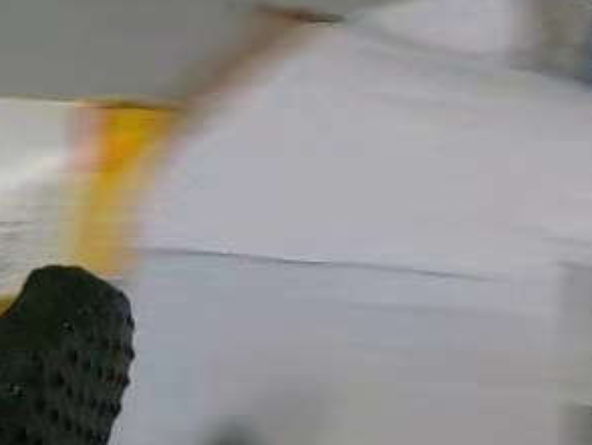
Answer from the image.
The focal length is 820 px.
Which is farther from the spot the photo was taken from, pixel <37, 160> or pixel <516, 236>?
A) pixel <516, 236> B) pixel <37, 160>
B
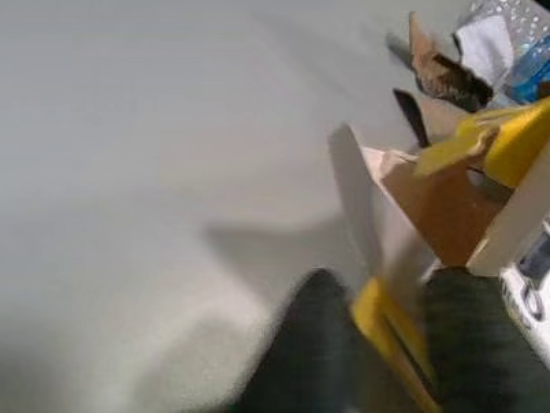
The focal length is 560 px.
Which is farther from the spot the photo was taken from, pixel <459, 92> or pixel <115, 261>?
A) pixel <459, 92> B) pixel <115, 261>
A
